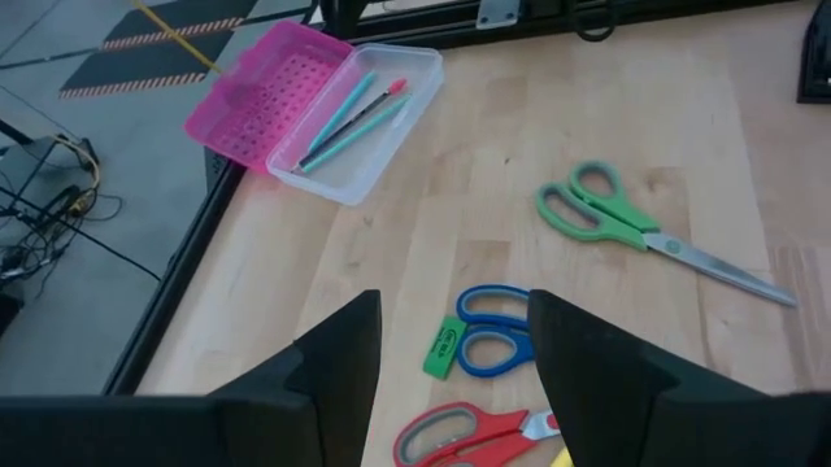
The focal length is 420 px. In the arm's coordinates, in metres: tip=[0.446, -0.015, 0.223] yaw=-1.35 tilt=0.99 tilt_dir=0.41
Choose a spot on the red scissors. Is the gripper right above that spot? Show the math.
Red scissors: pixel (512, 432)
Spot straight below the gripper: (525, 443)
Offset right in the picture: about -0.007 m
Offset up in the picture: about 0.009 m
Picture right, in the arm's axes = (cos(yaw), sin(yaw)) = (cos(-1.35), sin(-1.35)) = (0.219, -0.976)
Picture up, in the arm's axes = (-sin(yaw), cos(yaw)) = (0.976, 0.219)
Move = offset right * picture right + offset up * picture up = -0.007 * (0.219, -0.976) + 0.009 * (0.976, 0.219) = (0.007, 0.009) m
New position = tip + move = (0.446, -0.015) + (0.007, 0.009) = (0.453, -0.006) m
Distance to move = sqrt(0.007^2 + 0.009^2) = 0.011 m
Lined up (within 0.02 m)? 0.011 < 0.02, so yes
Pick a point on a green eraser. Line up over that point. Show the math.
Green eraser: pixel (439, 358)
Spot straight below the gripper: (525, 443)
Offset right in the picture: about -0.057 m
Offset up in the picture: about 0.065 m
Picture right, in the arm's axes = (cos(yaw), sin(yaw)) = (cos(-1.35), sin(-1.35)) = (0.219, -0.976)
Picture up, in the arm's axes = (-sin(yaw), cos(yaw)) = (0.976, 0.219)
Move = offset right * picture right + offset up * picture up = -0.057 * (0.219, -0.976) + 0.065 * (0.976, 0.219) = (0.051, 0.070) m
New position = tip + move = (0.446, -0.015) + (0.051, 0.070) = (0.497, 0.055) m
Distance to move = sqrt(0.051^2 + 0.070^2) = 0.087 m
Lined up before the move (within 0.02 m)? 0.087 >= 0.02, so no
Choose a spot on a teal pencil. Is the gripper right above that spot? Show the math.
Teal pencil: pixel (391, 110)
Spot straight below the gripper: (525, 443)
Offset right in the picture: about -0.105 m
Offset up in the picture: about 0.365 m
Picture right, in the arm's axes = (cos(yaw), sin(yaw)) = (cos(-1.35), sin(-1.35)) = (0.219, -0.976)
Picture up, in the arm's axes = (-sin(yaw), cos(yaw)) = (0.976, 0.219)
Move = offset right * picture right + offset up * picture up = -0.105 * (0.219, -0.976) + 0.365 * (0.976, 0.219) = (0.333, 0.182) m
New position = tip + move = (0.446, -0.015) + (0.333, 0.182) = (0.779, 0.167) m
Distance to move = sqrt(0.333^2 + 0.182^2) = 0.379 m
Lined up (within 0.02 m)? 0.379 >= 0.02, so no
